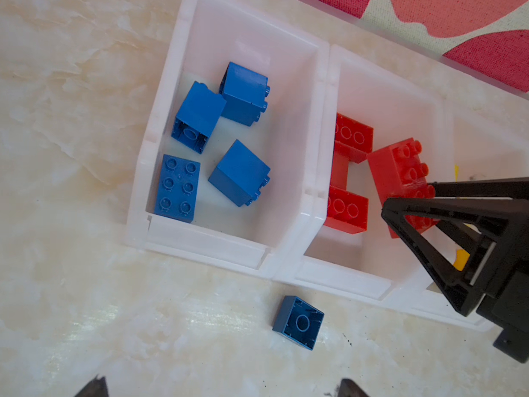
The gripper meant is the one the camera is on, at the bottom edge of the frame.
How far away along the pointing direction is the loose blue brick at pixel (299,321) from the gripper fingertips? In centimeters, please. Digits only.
13
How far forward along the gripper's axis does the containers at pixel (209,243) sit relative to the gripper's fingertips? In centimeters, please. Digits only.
12
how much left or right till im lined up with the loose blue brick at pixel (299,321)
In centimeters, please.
right by 7
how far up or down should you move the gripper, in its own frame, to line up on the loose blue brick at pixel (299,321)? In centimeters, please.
down by 9
